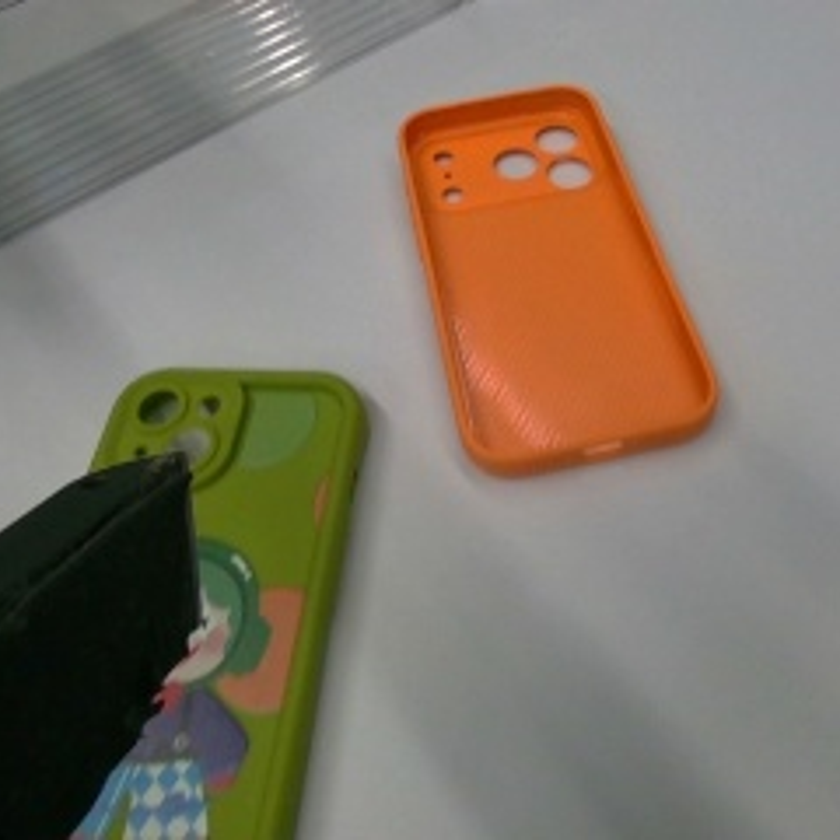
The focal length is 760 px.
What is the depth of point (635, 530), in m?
0.205
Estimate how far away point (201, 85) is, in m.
0.327
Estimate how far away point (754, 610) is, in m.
0.191
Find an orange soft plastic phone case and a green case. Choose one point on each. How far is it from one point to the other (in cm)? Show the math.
Orange soft plastic phone case: pixel (575, 358), depth ≈ 23.5 cm
Green case: pixel (264, 428), depth ≈ 21.8 cm
Gap in the image plane ≈ 9.4 cm
Depth gap = 23.5 - 21.8 = 1.7 cm
Total distance = sqrt(gap in the image plane^2 + depth gap^2) = sqrt(9.4^2 + 1.7^2) = 9.6 cm
